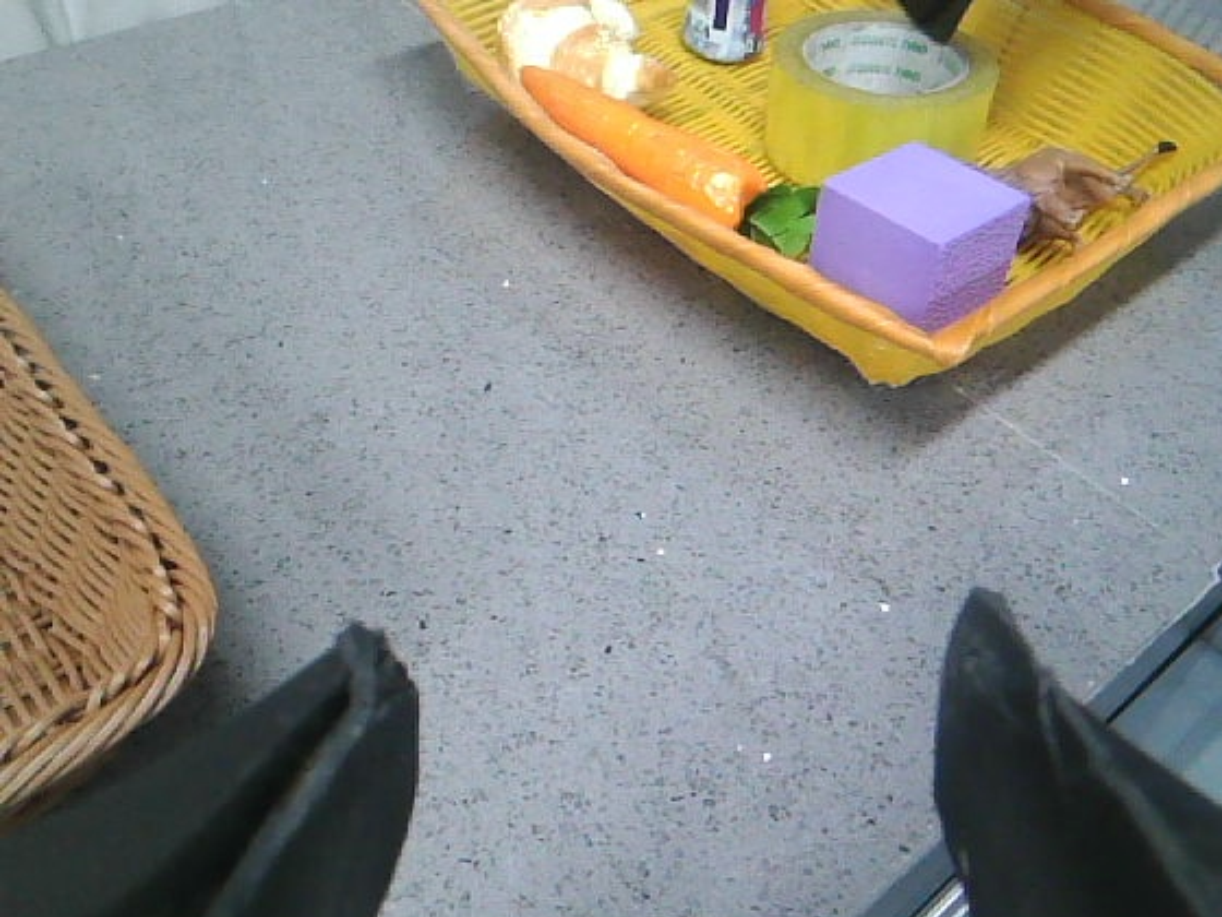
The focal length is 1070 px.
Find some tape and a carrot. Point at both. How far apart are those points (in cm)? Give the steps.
Tape: at (852, 110), depth: about 49.4 cm
Carrot: at (695, 173), depth: about 47.2 cm
Offset in the image plane: about 8.0 cm
Depth offset = 49.4 - 47.2 = 2.2 cm
Total distance = sqrt(offset in the image plane^2 + depth offset^2) = sqrt(8.0^2 + 2.2^2) = 8.3 cm
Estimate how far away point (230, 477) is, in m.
0.395
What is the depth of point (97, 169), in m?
0.528
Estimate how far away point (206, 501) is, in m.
0.386
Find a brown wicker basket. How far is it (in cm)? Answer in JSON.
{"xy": [110, 605], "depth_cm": 31.1}
